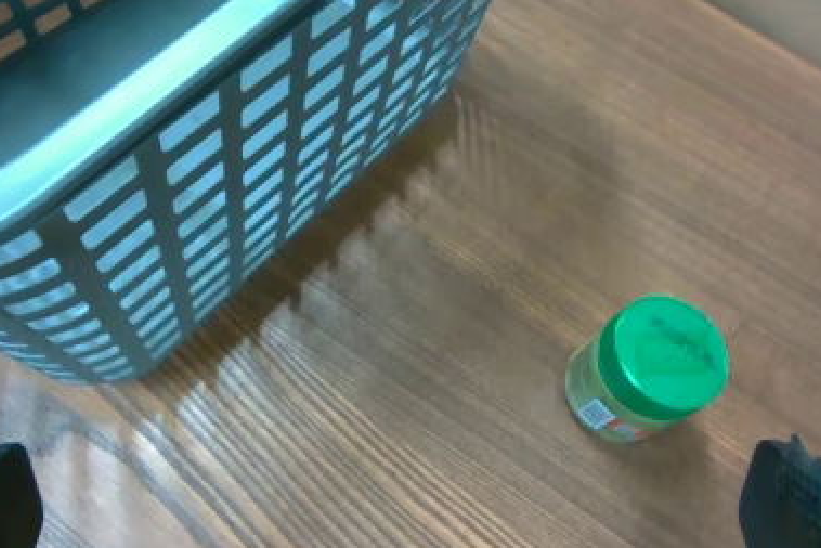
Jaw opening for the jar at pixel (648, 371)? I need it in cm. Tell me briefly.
I'd say 6.3 cm.
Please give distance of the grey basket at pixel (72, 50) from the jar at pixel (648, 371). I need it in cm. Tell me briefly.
Looks like 44.1 cm.
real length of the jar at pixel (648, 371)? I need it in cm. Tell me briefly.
Roughly 9.6 cm.
